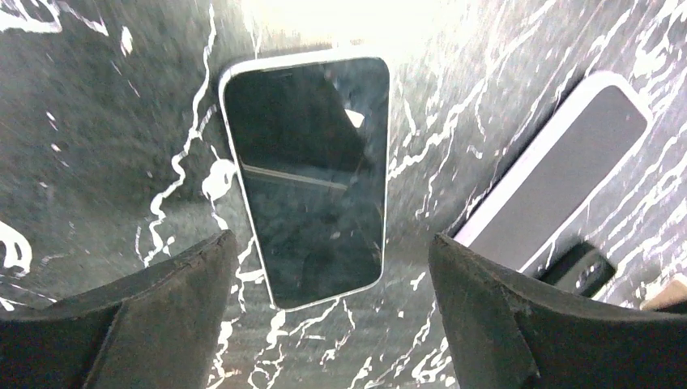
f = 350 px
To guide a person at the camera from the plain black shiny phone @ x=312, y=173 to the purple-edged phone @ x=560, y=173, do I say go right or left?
right
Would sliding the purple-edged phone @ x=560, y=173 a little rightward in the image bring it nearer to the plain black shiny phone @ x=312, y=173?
no
